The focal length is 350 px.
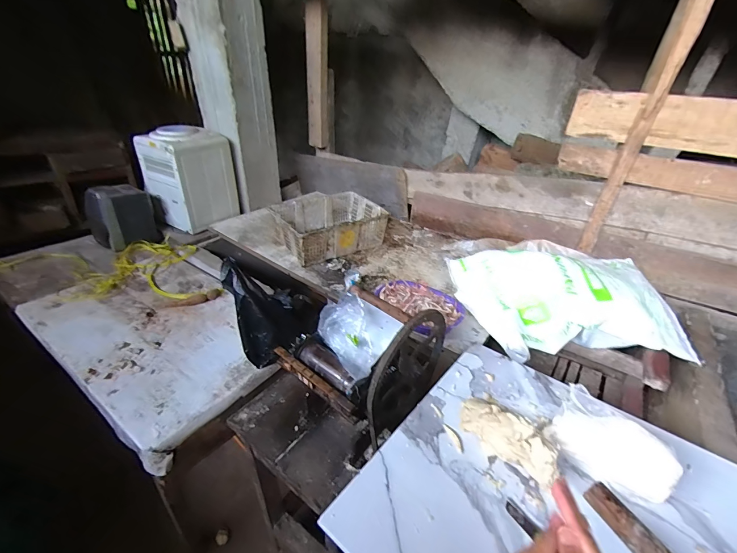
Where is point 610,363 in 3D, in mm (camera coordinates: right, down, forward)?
(789, 284, 1132)

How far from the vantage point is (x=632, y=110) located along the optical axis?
4.087 ft

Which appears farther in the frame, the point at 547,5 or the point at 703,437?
the point at 547,5

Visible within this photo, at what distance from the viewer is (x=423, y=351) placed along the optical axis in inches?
30.13

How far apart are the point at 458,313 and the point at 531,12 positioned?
2.093 m

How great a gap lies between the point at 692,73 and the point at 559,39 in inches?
27.80

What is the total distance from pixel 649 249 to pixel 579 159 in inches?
18.22

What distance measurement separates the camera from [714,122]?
3.756 feet

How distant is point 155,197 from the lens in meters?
1.671

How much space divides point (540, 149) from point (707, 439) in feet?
6.212

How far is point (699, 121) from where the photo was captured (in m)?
1.162

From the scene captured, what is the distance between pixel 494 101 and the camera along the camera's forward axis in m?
2.423

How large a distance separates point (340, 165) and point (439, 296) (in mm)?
1206

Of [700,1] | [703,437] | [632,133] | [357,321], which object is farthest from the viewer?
[632,133]

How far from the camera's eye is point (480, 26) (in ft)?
7.445

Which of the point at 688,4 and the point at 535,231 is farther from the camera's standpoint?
the point at 535,231

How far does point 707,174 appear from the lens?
1.208m

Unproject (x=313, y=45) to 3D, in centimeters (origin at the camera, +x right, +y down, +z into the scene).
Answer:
(-28.6, -120.6, 180.9)

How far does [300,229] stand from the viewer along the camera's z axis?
1696 mm

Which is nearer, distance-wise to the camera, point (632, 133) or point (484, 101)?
point (632, 133)

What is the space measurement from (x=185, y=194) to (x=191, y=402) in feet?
3.400

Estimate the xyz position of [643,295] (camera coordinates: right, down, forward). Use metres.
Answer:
(0.845, 0.059, 1.069)

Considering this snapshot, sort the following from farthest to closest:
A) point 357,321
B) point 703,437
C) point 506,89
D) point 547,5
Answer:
point 506,89 > point 547,5 > point 703,437 > point 357,321
